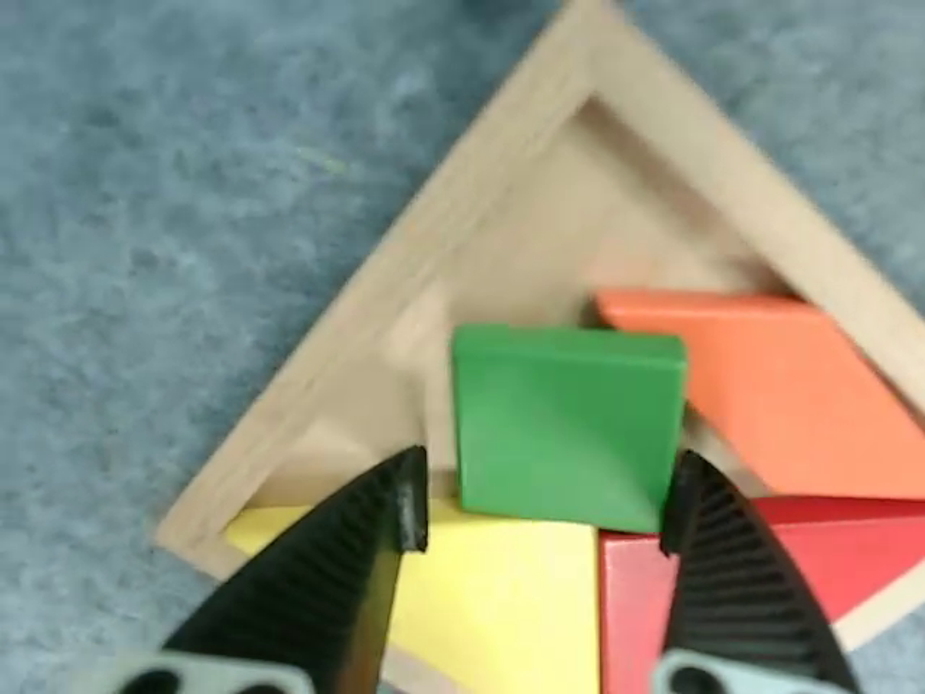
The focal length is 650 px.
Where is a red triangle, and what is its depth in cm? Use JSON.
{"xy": [836, 558], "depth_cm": 12.2}
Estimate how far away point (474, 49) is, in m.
0.097
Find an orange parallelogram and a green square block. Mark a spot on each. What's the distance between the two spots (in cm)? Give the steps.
Orange parallelogram: pixel (781, 383), depth ≈ 10.8 cm
Green square block: pixel (562, 412), depth ≈ 10.9 cm
Difference in the image plane ≈ 3.6 cm
Depth difference = 10.9 - 10.8 = 0.1 cm
Straight-line distance = √(difference in the image plane² + depth difference²) = √(3.6² + 0.1²) = 3.6 cm
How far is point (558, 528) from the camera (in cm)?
12.2
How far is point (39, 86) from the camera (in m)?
0.100
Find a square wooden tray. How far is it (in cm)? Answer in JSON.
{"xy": [421, 262], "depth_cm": 10.4}
